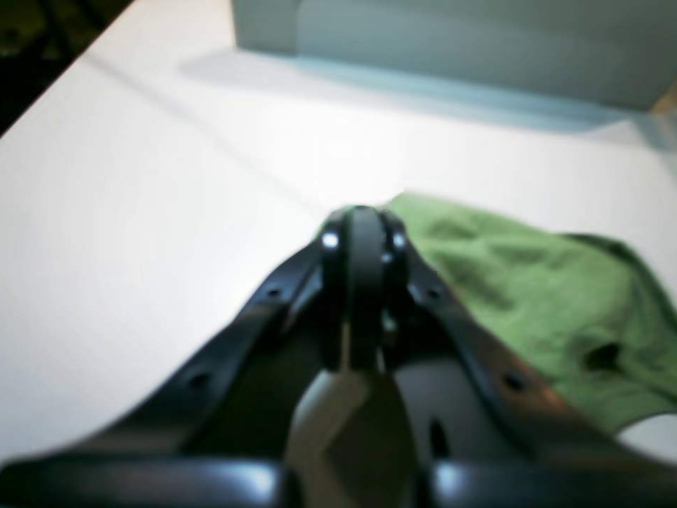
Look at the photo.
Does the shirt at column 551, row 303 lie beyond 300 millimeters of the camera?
yep
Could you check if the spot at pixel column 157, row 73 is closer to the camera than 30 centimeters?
nope
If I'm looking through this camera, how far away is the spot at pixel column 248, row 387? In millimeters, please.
approx. 67 millimeters
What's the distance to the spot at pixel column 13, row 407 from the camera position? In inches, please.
approx. 11.2 inches
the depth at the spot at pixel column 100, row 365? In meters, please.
approx. 0.311 meters
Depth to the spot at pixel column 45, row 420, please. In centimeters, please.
approx. 28.2 centimeters
